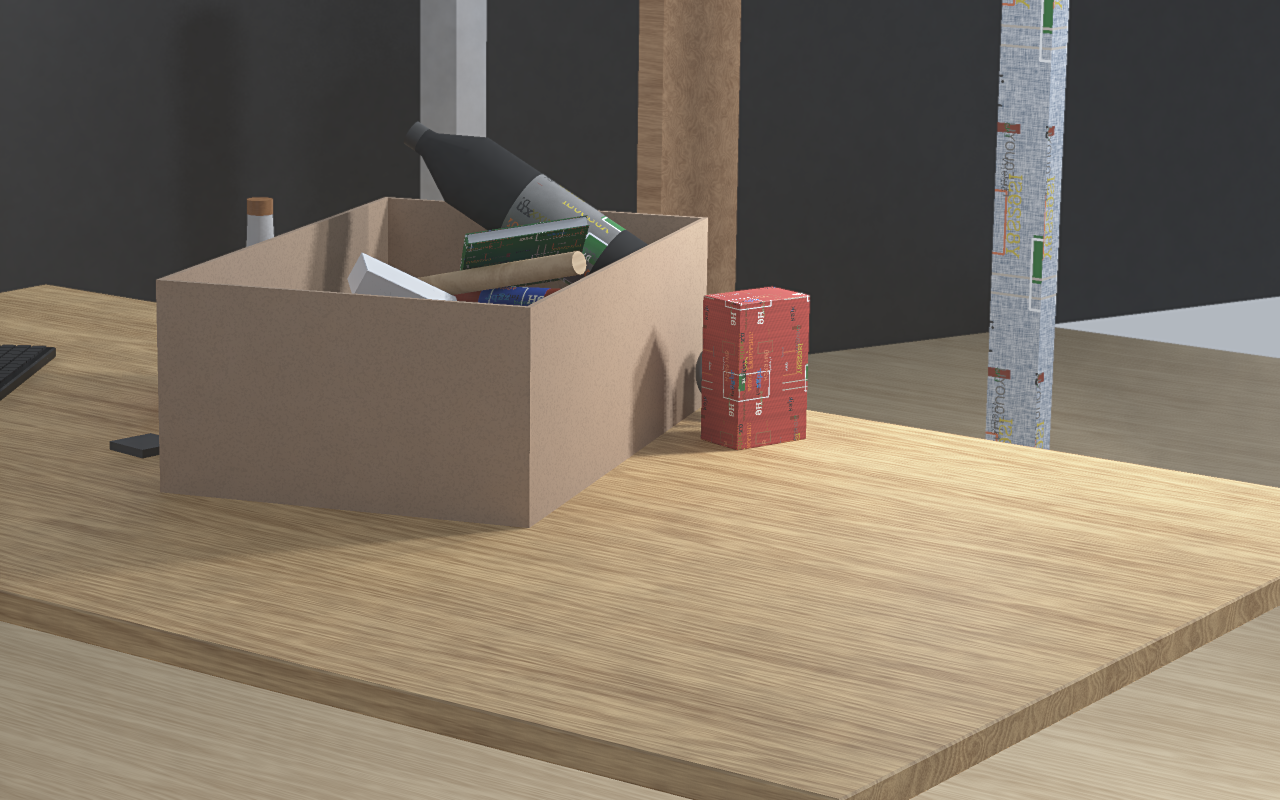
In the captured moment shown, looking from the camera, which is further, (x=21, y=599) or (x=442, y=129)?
(x=442, y=129)

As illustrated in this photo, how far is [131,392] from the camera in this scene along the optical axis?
11.706ft

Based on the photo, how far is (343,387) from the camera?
3.020 m

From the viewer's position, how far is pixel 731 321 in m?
3.302

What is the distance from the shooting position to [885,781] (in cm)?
229.2

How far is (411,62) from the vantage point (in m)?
6.863

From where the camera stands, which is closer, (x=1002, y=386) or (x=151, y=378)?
(x=151, y=378)

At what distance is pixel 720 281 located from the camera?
19.126ft

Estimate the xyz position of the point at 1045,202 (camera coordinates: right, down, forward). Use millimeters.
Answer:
(641, -312, 4814)

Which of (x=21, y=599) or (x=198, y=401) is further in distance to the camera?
(x=198, y=401)

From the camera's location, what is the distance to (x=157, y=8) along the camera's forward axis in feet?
21.320

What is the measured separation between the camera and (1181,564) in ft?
9.483

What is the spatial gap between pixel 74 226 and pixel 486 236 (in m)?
3.384

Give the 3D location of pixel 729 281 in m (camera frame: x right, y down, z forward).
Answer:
(0.172, -0.228, 5.855)

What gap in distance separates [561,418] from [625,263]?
23.7 cm

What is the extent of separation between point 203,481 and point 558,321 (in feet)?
1.316

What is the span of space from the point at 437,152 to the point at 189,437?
0.532 m
